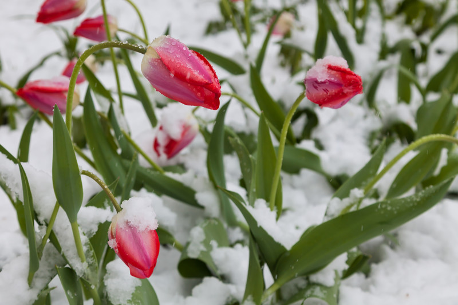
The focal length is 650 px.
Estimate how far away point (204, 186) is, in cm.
66.7
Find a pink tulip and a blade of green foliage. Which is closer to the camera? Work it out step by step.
Pink tulip: at (181, 73), depth ≈ 42.8 cm
Blade of green foliage: at (353, 231), depth ≈ 53.3 cm
Compare the depths: 42.8 < 53.3
Closer to the camera: pink tulip
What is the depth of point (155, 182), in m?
0.644
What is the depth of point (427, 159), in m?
0.617
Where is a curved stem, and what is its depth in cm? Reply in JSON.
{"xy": [281, 151], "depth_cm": 53.5}
